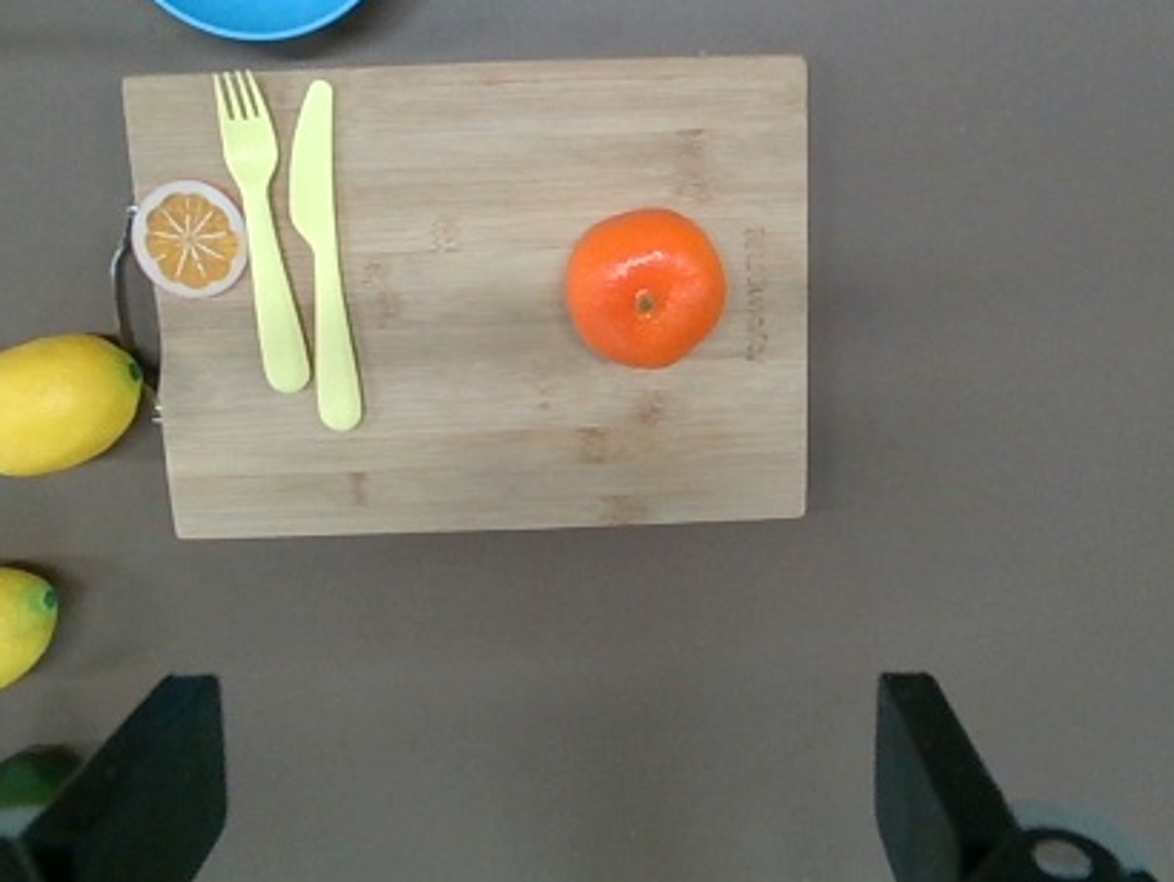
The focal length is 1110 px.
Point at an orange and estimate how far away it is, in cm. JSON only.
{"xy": [648, 282], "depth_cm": 49.6}
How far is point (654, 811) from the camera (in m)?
0.623
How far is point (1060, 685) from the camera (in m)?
0.617
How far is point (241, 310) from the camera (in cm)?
54.8
